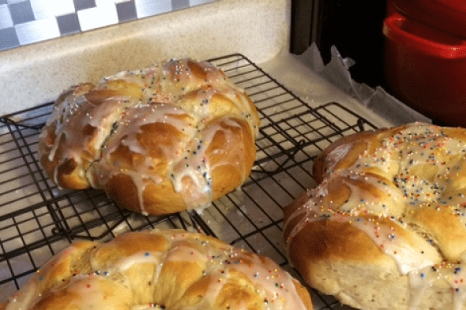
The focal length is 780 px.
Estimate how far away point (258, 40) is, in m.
1.011
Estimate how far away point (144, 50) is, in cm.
93.3
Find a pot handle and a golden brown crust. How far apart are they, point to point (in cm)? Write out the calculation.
Pot handle: pixel (430, 39), depth ≈ 78.9 cm
Golden brown crust: pixel (152, 136), depth ≈ 75.5 cm
Difference in the image plane ≈ 29.4 cm
Depth difference = 78.9 - 75.5 = 3.4 cm
Distance = √(difference in the image plane² + depth difference²) = √(29.4² + 3.4²) = 29.6 cm
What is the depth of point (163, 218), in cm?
78.9
